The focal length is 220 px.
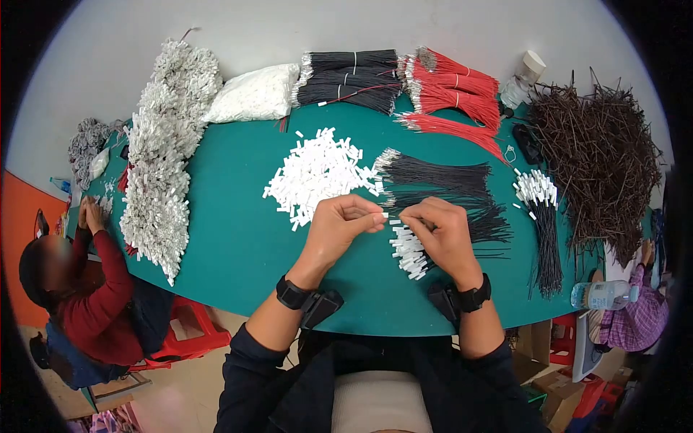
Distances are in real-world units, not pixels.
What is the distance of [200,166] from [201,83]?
22.0 centimetres

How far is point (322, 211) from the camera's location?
298 mm

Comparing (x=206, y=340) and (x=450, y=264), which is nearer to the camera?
(x=450, y=264)

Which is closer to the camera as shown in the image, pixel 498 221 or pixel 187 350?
pixel 498 221

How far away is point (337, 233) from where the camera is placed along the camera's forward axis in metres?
0.29

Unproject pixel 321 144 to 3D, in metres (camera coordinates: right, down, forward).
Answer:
(-0.040, -0.148, 0.417)

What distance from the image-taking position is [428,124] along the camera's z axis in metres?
0.40

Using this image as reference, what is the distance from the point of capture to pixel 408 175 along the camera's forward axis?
0.38 m

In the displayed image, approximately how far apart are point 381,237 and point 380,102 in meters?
0.28

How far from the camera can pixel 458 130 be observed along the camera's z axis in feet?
1.31

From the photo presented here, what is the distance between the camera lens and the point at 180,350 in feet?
2.24

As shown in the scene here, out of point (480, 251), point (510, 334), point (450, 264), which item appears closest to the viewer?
point (450, 264)

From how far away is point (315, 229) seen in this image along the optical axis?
293 millimetres

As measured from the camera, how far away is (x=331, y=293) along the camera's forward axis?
0.30 m

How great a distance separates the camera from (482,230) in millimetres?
359

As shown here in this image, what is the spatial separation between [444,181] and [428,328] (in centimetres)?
26.6

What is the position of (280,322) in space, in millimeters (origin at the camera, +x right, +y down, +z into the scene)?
(-89, 147, 291)

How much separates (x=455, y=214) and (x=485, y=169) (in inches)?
8.93

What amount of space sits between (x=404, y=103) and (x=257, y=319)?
501 mm

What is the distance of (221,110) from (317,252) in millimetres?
425

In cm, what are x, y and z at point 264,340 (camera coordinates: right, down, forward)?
(-11.6, 17.9, 28.5)

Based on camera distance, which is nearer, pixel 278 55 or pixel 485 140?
pixel 485 140

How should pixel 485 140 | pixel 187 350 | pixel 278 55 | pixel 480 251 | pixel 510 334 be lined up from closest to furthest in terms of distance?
pixel 480 251 < pixel 485 140 < pixel 278 55 < pixel 187 350 < pixel 510 334
